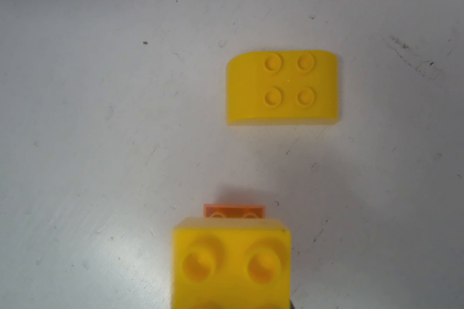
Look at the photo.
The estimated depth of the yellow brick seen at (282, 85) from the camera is 4.5 inches.
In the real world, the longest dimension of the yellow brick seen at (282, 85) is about 2.2 inches.
